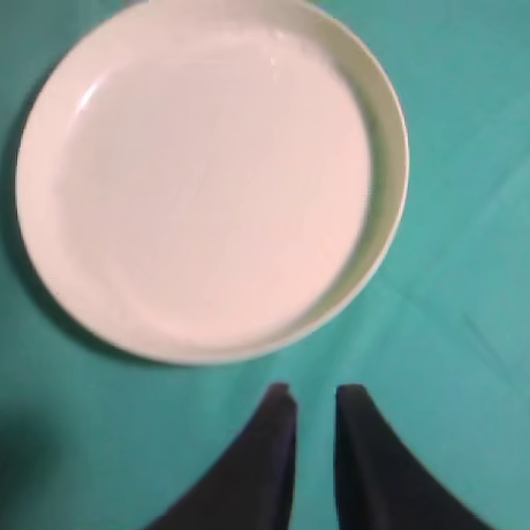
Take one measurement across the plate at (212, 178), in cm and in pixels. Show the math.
Real span: about 20.1 cm
Edges: (15, 182), (407, 182)
Span in the image = 407 - 15 = 392 px
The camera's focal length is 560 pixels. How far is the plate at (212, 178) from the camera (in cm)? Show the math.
Distance from the camera = focal length * real span / span in the image = 560 * 20.1 / 392 = 28.7 cm
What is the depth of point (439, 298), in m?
0.288
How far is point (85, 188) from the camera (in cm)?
30.3
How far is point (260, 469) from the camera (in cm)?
8.0
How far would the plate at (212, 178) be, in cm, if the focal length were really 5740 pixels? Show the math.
Distance from the camera = focal length * real span / span in the image = 5740 * 20.1 / 392 = 294.3 cm
